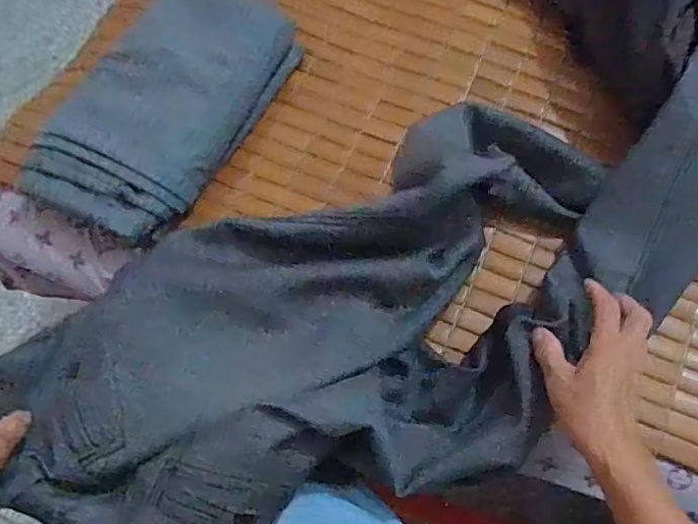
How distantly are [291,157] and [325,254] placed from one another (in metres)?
0.179

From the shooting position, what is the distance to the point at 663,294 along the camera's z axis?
49.2 cm

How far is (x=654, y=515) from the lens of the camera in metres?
0.329

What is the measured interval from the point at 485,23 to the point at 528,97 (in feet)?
0.327

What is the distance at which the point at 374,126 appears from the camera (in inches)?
24.93

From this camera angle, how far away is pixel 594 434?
0.371 m

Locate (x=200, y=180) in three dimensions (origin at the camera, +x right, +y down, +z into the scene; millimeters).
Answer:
(-138, -74, 598)

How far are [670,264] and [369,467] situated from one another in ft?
1.032

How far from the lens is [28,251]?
0.625 m

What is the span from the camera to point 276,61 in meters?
0.637

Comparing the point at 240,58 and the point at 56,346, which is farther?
the point at 240,58

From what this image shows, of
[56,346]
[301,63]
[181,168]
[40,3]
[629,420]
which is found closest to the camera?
[629,420]

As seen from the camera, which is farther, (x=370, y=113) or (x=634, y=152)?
(x=370, y=113)

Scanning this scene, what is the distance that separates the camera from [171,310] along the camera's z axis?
18.44 inches

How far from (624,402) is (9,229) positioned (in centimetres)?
58.8

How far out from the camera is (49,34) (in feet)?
4.646

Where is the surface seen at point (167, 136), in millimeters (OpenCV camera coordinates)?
(-165, -114, 591)

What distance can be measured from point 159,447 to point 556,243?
0.390m

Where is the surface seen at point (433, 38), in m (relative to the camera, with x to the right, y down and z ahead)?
(0.095, -0.238, 0.659)

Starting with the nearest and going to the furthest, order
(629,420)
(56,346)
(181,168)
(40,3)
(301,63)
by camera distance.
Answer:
1. (629,420)
2. (56,346)
3. (181,168)
4. (301,63)
5. (40,3)

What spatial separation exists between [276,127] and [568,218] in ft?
1.006

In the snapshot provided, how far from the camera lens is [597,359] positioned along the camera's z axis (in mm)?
402

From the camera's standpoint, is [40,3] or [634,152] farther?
[40,3]
